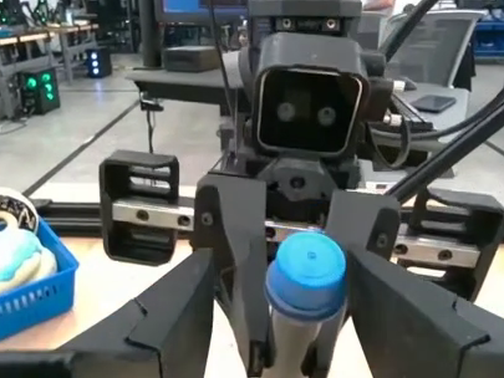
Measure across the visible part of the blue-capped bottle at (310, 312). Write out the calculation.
Actual span ≈ 1.7 cm
Opposite edges: (272, 311), (340, 314)
Span in pixels = √((340 - 272)² + (314 - 311)²) = 68 px
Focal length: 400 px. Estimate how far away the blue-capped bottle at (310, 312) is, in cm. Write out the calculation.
Depth = focal length × actual span / span in pixels = 400 × 1.7 / 68 = 10.0 cm
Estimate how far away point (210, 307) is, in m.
0.096
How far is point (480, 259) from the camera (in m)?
0.185
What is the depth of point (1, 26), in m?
4.070
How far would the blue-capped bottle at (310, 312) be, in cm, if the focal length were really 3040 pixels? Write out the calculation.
Depth = focal length × actual span / span in pixels = 3040 × 1.7 / 68 = 76.0 cm
